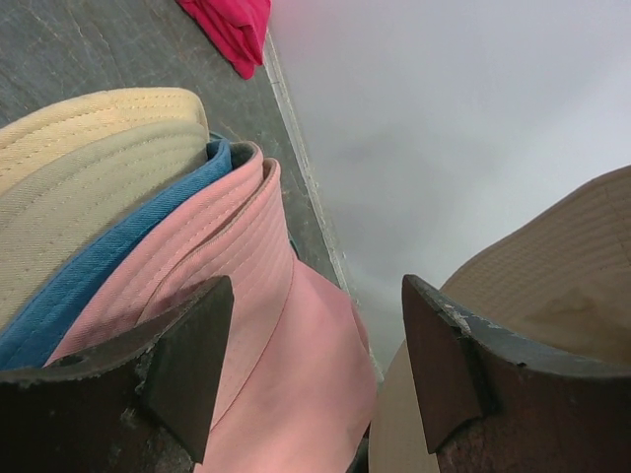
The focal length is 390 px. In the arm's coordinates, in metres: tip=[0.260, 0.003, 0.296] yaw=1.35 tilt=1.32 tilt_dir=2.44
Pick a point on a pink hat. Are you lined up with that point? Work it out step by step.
Pink hat: at (256, 315)
Where the gripper would land if it went straight down: (251, 286)
Error right in the picture ≈ 0.005 m
Error up in the picture ≈ -0.012 m
Picture right, in the arm's axes = (cos(yaw), sin(yaw)) = (cos(1.35), sin(1.35)) = (0.219, 0.976)
Picture up, in the arm's axes = (-sin(yaw), cos(yaw)) = (-0.976, 0.219)
Move = error right × picture right + error up × picture up = 0.005 × (0.219, 0.976) + (-0.012) × (-0.976, 0.219) = (0.013, 0.002) m
Target = tip + move = (0.260, 0.003) + (0.013, 0.002) = (0.273, 0.005) m
Distance to move = √(0.013² + 0.002²) = 0.013 m
Lined up (within 0.02 m)? 0.013 < 0.02, so yes
